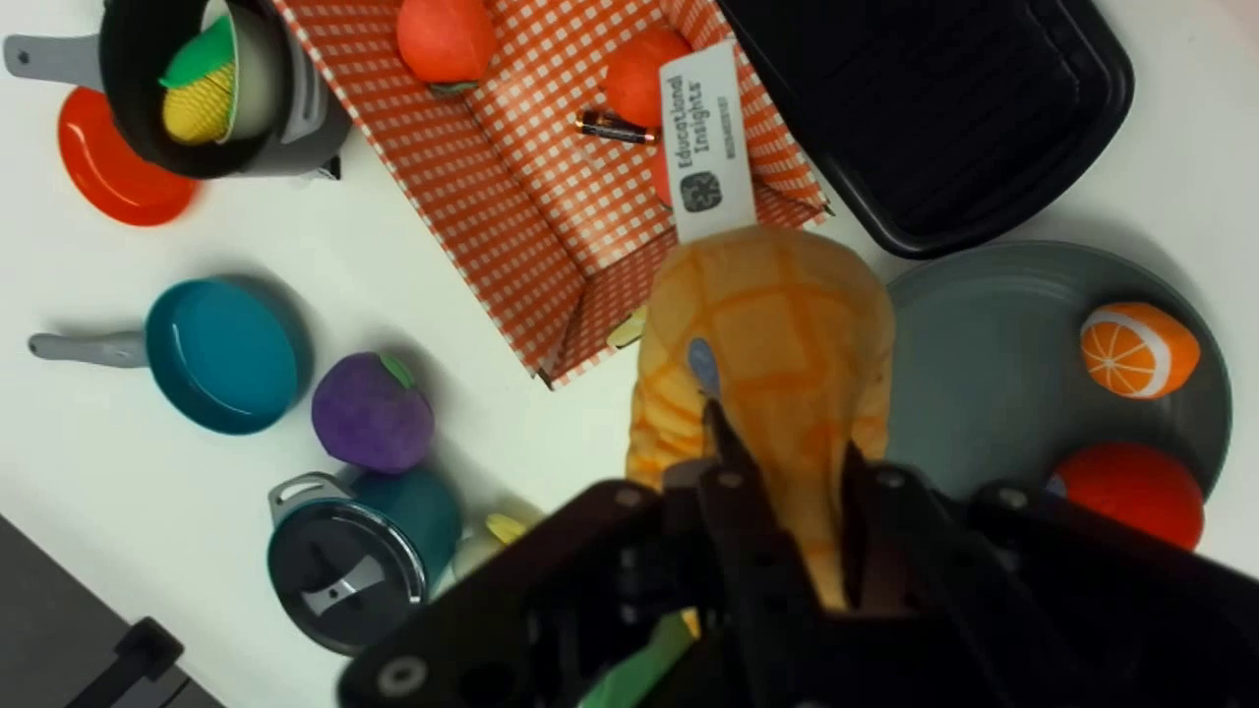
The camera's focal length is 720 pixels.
Is the purple toy too wide to fit between the fingers when they open to 0.1 m? Answer in JSON.
Answer:
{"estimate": false}
Compared with the plushy, is the purple toy closer to the camera or farther from it? Answer in JSON.
Answer:
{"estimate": "farther"}
Toward the plushy: must the purple toy shift left or right in the frame? Answer in JSON.
Answer:
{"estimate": "right"}
